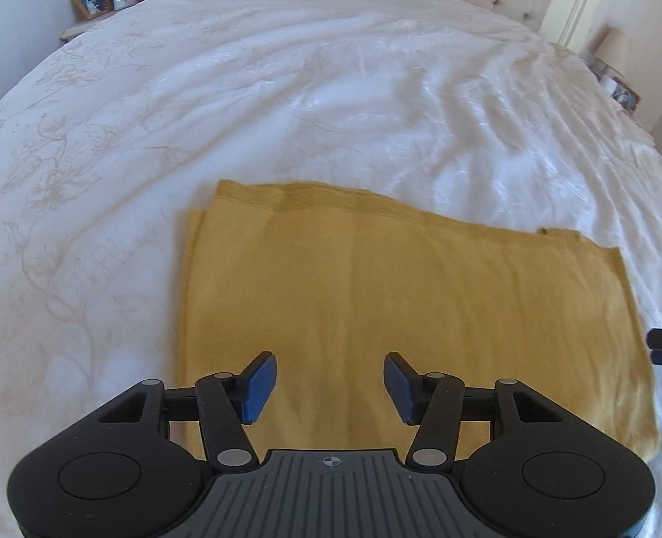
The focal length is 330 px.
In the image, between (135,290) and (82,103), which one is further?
(82,103)

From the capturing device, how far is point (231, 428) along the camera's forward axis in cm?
6.9

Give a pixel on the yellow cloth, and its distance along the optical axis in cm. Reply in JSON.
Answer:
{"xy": [405, 308], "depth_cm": 19.5}

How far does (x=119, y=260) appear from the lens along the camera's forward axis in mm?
188

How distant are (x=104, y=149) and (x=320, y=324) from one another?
258mm

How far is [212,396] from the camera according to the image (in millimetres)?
84

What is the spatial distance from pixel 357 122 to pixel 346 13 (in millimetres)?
457

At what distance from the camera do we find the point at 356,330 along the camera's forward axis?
18.5cm

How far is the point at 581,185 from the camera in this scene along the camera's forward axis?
338 mm

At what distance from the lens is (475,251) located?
0.229 metres

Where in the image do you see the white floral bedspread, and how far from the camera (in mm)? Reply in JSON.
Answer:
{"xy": [201, 120], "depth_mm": 273}

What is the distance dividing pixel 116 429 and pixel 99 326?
5.29 inches

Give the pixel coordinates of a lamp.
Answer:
(612, 46)

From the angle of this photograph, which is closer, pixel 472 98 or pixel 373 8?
pixel 472 98

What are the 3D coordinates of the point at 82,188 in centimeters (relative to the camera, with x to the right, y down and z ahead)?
(-21.0, -7.1, 21.5)

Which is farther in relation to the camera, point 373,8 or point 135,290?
point 373,8

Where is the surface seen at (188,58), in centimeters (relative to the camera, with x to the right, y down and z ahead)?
(-19.0, -28.6, 34.8)

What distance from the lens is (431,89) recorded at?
39.5 centimetres

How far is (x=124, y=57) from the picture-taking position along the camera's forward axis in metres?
0.343

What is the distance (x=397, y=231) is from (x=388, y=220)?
0.010 m
